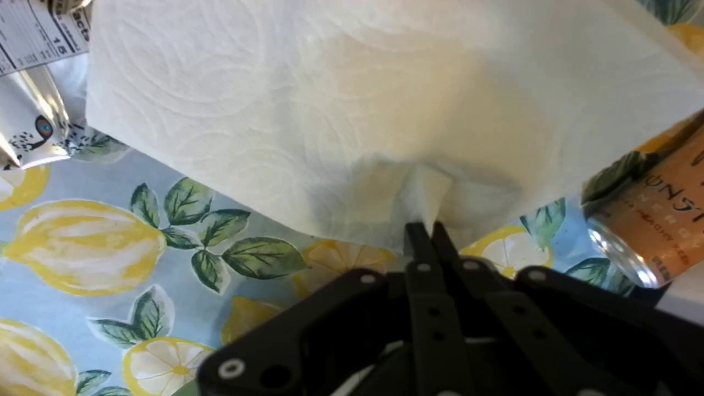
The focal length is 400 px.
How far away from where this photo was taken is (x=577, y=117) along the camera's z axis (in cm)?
15.9

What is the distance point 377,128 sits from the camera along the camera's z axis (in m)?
0.16

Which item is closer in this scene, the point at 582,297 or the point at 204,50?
the point at 582,297

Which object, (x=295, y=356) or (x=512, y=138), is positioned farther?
(x=512, y=138)

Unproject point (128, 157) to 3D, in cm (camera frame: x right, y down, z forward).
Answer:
(-13.2, -2.5, 23.4)

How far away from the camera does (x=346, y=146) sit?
6.59 inches

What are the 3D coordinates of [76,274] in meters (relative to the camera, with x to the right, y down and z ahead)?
(-0.181, 0.047, 0.262)

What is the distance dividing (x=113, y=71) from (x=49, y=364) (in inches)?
9.67

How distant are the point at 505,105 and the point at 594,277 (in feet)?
0.69

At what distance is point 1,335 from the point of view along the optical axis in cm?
27.5

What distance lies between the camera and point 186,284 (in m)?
0.28

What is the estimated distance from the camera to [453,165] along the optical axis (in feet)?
0.56

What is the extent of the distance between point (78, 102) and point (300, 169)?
0.11 meters

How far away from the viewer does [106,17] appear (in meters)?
0.15

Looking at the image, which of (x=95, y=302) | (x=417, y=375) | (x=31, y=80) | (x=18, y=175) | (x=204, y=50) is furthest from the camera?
(x=95, y=302)

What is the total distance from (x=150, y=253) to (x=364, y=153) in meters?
0.17

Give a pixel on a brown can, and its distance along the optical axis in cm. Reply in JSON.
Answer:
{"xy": [667, 214], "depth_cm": 23.2}

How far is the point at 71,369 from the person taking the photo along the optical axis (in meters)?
0.29
